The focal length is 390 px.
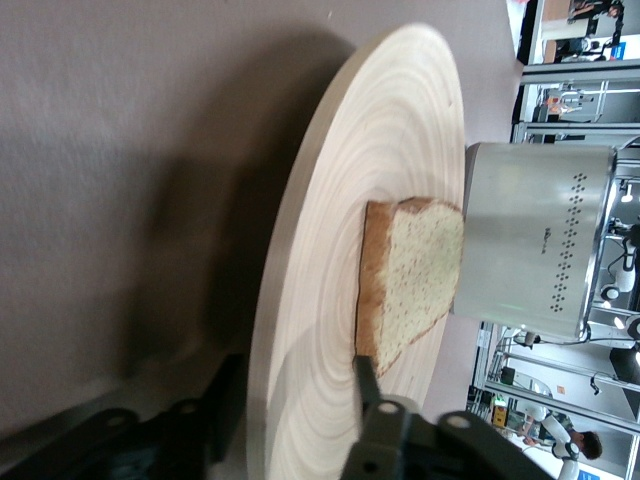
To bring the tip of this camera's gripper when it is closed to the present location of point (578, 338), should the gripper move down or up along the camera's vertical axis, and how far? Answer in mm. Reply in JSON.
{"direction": "down", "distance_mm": 52}

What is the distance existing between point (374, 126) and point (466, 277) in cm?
37.1

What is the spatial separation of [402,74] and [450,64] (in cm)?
6.5

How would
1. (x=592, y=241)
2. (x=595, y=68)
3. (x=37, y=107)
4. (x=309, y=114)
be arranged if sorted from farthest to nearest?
1. (x=595, y=68)
2. (x=592, y=241)
3. (x=309, y=114)
4. (x=37, y=107)

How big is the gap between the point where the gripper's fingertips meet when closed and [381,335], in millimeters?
91

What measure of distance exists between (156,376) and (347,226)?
0.119m

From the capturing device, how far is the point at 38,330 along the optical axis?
0.097m

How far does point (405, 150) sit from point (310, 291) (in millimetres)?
126

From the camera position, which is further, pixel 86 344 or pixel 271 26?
pixel 271 26

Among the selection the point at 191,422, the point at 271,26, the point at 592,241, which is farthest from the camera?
the point at 592,241

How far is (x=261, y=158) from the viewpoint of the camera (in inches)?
6.40

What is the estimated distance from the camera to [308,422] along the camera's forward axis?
0.647 ft

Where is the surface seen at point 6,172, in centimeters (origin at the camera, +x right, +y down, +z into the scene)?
(-7.1, -1.6, 8.6)

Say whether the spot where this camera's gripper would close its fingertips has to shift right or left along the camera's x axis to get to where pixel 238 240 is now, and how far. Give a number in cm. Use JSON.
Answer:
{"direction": "left", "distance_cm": 2.4}

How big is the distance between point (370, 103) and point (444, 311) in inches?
8.99

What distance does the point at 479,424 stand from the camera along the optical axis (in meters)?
0.106

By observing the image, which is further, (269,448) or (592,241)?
(592,241)

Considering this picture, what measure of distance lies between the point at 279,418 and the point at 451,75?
0.230 m

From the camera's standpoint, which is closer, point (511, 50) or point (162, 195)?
point (162, 195)

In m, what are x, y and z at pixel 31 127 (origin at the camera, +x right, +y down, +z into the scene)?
(-0.068, -0.027, 0.089)

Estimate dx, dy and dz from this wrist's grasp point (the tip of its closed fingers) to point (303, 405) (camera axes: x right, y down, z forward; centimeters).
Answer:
(0.1, 1.7, 2.7)

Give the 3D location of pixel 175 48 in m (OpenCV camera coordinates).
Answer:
(-0.046, -0.060, 0.119)

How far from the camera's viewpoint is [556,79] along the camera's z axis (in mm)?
981

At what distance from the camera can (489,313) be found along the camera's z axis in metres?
0.517

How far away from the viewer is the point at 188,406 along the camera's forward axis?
11.7 cm

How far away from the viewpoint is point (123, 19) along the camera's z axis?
0.104 m

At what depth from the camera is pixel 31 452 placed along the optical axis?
0.100 metres
